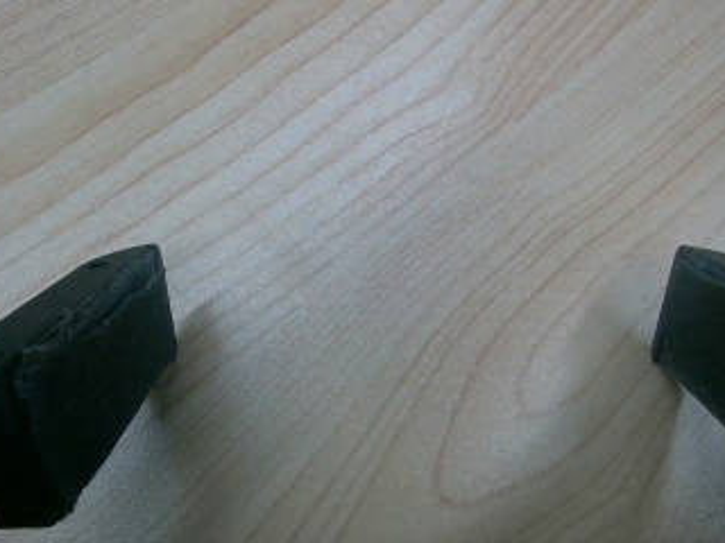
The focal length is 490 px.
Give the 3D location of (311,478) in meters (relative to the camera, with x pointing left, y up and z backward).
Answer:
(0.009, -0.037, -0.087)

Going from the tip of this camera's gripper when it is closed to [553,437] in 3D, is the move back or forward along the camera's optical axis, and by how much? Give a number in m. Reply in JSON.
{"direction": "back", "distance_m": 0.022}

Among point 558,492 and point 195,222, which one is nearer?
point 558,492

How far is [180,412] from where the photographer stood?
0.09m

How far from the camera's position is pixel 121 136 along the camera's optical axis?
0.382 feet

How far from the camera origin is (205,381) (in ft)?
0.31

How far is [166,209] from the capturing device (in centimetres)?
10.9

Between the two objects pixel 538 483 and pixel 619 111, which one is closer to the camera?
pixel 538 483

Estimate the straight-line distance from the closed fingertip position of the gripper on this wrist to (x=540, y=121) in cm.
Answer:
4.9

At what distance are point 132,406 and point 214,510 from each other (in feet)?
0.09

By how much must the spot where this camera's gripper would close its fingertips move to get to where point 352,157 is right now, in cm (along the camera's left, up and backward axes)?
(1.5, 2.8, -0.2)

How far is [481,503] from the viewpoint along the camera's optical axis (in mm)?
85

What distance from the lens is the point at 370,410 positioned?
0.09m

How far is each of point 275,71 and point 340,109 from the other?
0.02 metres

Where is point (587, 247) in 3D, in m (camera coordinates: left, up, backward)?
(-0.049, 0.005, -0.104)

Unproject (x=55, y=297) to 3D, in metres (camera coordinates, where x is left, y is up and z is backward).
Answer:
(0.041, -0.004, -0.067)

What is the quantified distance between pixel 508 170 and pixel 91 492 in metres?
0.10

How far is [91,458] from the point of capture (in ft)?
0.21

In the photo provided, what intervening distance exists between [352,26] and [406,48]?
0.02 m

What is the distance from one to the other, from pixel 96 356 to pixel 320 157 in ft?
0.22

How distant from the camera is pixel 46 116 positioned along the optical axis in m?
0.12

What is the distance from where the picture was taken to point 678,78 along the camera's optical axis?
0.401 ft

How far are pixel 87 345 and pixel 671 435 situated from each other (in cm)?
9.9

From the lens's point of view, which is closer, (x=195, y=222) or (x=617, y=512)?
(x=617, y=512)

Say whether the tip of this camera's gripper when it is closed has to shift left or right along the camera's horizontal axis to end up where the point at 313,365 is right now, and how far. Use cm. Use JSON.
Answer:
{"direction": "left", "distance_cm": 2.2}
